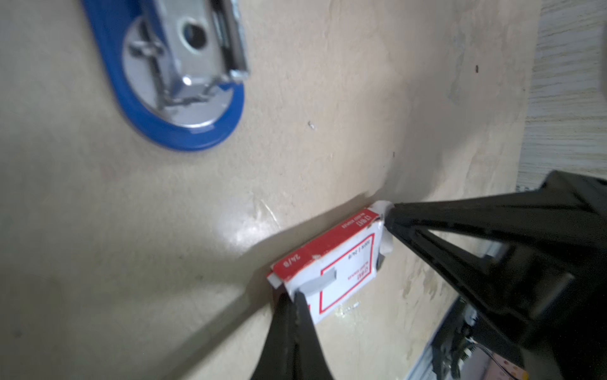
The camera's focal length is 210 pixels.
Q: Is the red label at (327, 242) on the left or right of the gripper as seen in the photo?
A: right
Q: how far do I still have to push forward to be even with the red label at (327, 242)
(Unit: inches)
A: 0.8 in
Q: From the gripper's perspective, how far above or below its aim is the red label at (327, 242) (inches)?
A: up: 0.7 in
